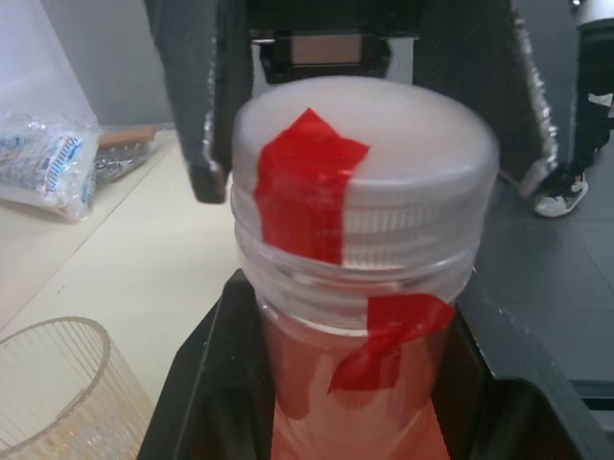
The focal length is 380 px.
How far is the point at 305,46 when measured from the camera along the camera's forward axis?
0.100 m

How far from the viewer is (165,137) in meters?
0.639

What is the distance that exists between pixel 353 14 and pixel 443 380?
83mm

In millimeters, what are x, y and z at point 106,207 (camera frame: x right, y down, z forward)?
(-242, -28, 466)

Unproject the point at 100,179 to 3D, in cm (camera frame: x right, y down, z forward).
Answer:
(-26.8, -6.7, 50.0)

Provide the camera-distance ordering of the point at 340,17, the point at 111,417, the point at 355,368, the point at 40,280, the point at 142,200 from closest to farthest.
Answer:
the point at 355,368 < the point at 340,17 < the point at 111,417 < the point at 40,280 < the point at 142,200

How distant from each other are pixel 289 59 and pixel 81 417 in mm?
149

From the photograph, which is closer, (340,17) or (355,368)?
(355,368)

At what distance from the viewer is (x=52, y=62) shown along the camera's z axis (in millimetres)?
782

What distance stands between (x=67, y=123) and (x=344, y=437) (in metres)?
0.523

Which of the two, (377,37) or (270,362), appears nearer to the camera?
(270,362)

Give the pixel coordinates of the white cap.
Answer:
(364, 157)

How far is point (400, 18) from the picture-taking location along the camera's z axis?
88mm

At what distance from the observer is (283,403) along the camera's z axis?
0.069m

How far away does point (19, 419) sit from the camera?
6.75 inches

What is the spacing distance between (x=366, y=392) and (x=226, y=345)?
23mm

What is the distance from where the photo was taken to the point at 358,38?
96 millimetres

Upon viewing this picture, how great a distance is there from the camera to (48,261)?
0.388 meters
